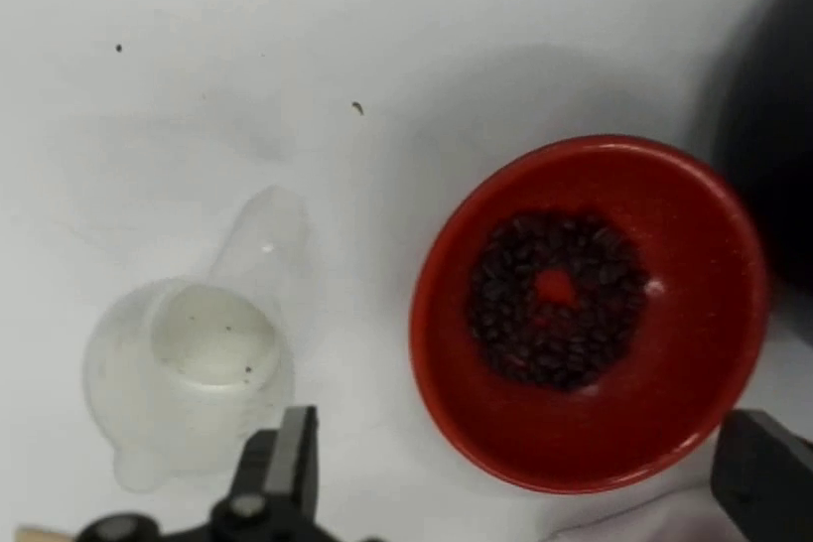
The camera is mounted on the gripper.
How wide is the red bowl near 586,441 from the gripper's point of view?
approx. 15.7 cm
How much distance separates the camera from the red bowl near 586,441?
approx. 36.1 cm
